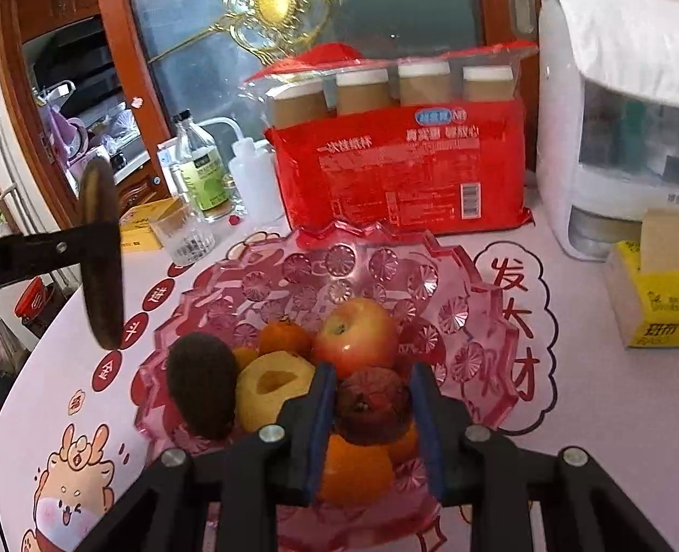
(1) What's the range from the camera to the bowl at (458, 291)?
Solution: About 232 mm
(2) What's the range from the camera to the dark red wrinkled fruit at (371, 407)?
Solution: About 106 mm
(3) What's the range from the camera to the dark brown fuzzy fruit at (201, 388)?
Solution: About 197 mm
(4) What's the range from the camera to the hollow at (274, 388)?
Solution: About 202 mm
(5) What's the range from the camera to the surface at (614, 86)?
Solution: About 141 mm
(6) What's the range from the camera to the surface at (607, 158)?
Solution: About 204 mm
